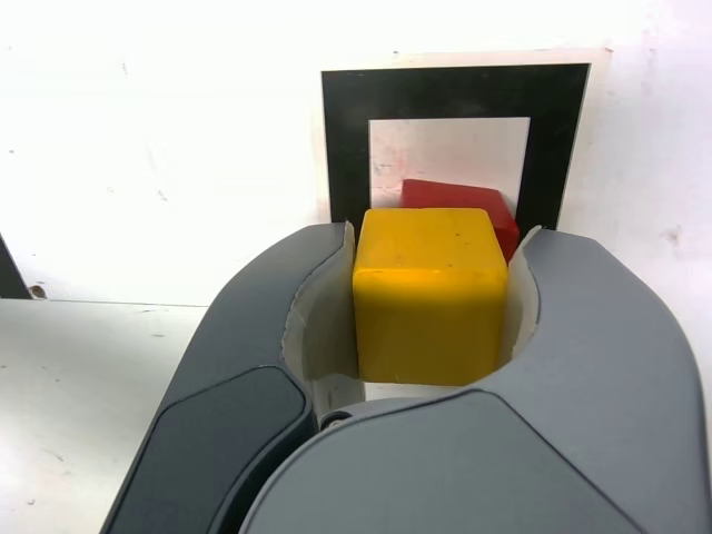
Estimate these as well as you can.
Seen from the camera, the spot at (x=261, y=170) lies at a depth of 18.6 centimeters.
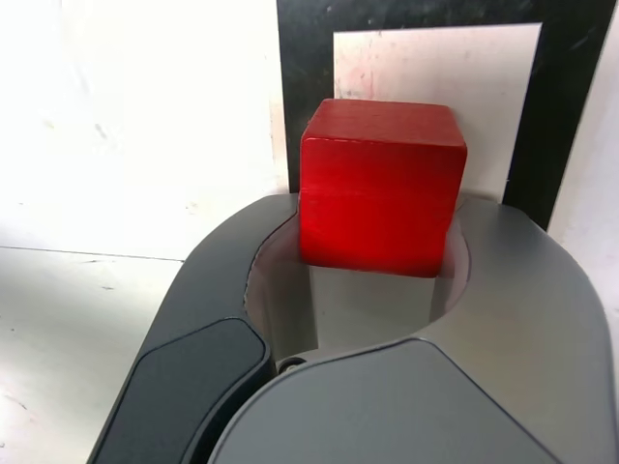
Seen from the camera, the spot at (x=236, y=377) lies at a depth of 6.6 centimeters.
